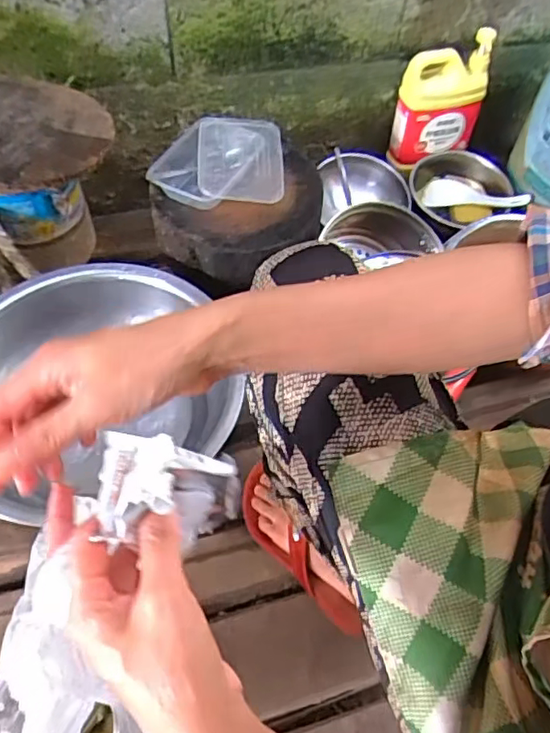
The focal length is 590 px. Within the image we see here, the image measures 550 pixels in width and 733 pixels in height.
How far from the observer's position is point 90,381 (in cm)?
28.8

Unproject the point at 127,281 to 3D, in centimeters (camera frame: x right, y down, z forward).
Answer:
(-21.1, -12.1, 85.3)

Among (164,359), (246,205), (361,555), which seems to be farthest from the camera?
(246,205)

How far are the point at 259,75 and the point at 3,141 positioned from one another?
0.453m

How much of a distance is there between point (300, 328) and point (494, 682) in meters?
0.247

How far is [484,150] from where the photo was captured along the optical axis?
3.695 feet

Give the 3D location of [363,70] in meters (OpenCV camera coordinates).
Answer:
(0.157, -0.526, 1.062)

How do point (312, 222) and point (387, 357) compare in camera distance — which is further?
point (312, 222)

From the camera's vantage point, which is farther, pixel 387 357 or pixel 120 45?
pixel 120 45

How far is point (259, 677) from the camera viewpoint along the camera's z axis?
66.2 cm

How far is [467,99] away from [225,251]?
54.6 cm

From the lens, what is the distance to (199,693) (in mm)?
246

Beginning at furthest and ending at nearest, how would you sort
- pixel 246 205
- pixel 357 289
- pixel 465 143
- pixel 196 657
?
pixel 465 143, pixel 246 205, pixel 357 289, pixel 196 657

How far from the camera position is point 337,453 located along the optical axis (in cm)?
40.0

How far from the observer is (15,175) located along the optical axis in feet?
2.450

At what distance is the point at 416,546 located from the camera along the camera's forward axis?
0.372 m

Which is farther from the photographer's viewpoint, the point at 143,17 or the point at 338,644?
the point at 143,17

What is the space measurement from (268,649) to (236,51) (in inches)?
35.78

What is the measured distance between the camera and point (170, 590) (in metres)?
0.264

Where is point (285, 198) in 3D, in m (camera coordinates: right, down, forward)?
(0.016, -0.238, 0.843)

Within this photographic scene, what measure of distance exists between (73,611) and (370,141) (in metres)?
1.033

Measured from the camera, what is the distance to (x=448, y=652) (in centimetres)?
35.7

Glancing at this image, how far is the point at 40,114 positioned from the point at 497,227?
2.302 feet
